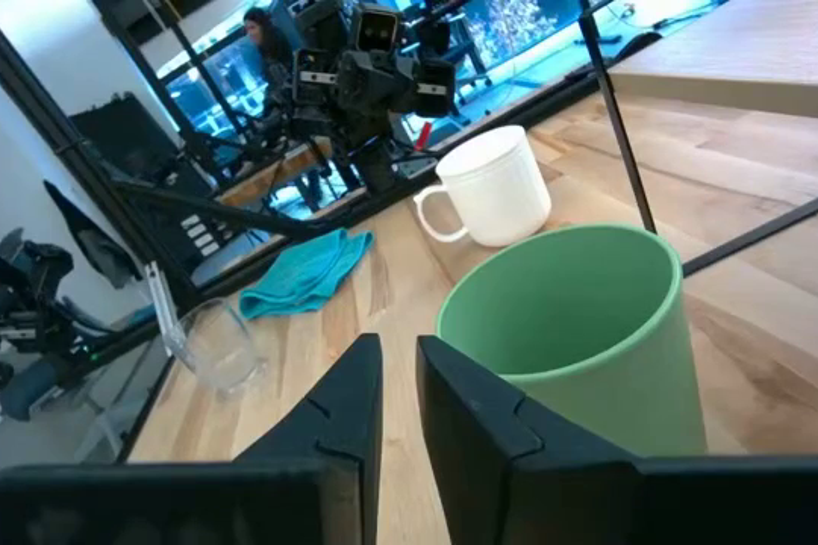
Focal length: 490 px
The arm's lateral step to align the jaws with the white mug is 104 millimetres to the right.
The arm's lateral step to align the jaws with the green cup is 72 millimetres to the right.
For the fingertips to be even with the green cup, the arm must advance 87 millimetres.
